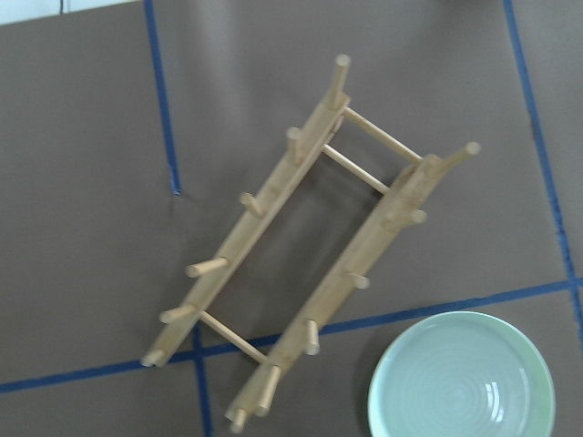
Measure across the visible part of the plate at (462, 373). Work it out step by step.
Physical span ≈ 18.6 cm
Opposite edges: (374, 374), (549, 374)
Span in the image = 549 - 374 = 175 px
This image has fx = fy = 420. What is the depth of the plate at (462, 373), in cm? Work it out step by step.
Distance from the camera = focal length · physical span / span in the image = 420 · 18.6 / 175 = 44.6 cm
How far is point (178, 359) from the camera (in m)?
0.472
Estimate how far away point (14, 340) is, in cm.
47.4
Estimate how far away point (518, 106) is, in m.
0.492
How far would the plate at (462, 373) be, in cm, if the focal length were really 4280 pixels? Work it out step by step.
Distance from the camera = focal length · physical span / span in the image = 4280 · 18.6 / 175 = 454.9 cm
